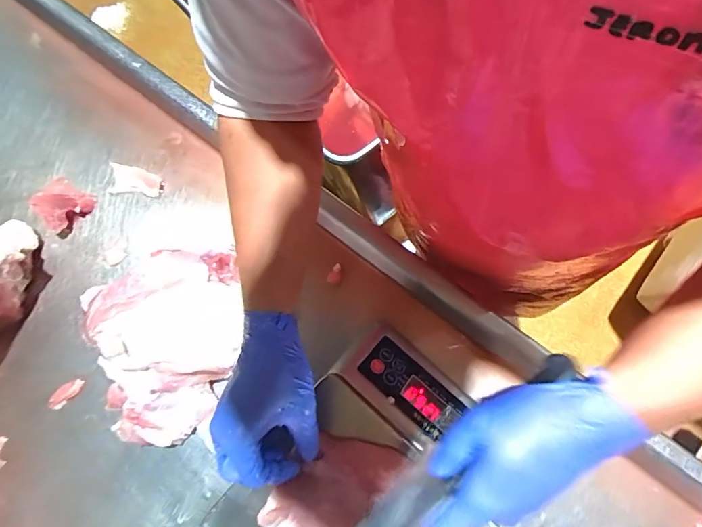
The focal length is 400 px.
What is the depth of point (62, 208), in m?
0.537
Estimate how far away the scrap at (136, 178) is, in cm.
57.6
